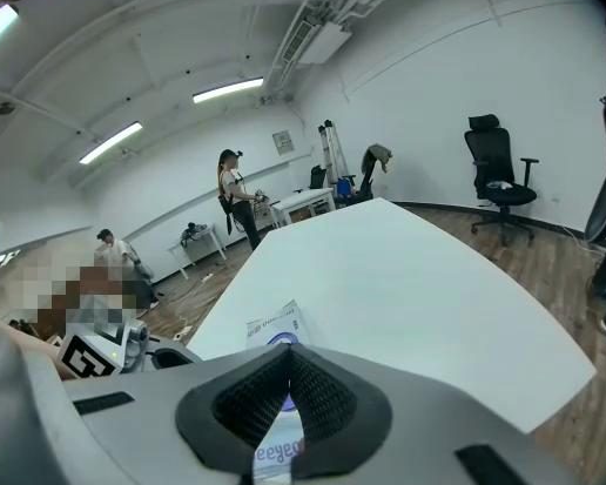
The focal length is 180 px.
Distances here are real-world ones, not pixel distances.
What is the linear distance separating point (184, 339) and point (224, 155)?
2.174 meters

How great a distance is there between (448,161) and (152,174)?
5269 mm

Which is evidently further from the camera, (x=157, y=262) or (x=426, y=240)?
(x=157, y=262)

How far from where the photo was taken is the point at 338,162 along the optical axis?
142.33 inches

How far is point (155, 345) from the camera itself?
6.94 inches

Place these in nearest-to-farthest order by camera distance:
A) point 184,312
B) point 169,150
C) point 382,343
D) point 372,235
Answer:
point 382,343 < point 372,235 < point 184,312 < point 169,150

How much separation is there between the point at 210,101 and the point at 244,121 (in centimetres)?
91.2

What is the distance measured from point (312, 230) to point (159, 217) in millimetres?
4132

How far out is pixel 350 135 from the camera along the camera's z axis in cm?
306.8

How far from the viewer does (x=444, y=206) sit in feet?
7.047

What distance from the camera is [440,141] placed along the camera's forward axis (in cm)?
179.7

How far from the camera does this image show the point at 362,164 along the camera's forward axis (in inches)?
93.08

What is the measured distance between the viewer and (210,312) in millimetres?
393

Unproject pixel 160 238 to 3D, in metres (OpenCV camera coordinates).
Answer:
(-3.213, -0.130, 3.328)

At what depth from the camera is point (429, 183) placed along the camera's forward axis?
222.5 centimetres

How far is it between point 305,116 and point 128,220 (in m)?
4.766

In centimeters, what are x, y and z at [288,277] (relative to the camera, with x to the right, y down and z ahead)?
(-3.8, 9.1, 45.0)

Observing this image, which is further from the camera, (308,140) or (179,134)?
(308,140)

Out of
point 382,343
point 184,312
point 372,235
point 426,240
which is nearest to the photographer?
point 382,343

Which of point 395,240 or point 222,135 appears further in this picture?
point 222,135

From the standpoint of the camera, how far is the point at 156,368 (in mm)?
148

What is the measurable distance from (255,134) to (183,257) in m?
3.281

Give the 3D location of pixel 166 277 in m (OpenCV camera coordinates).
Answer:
(-3.260, 0.799, 3.505)
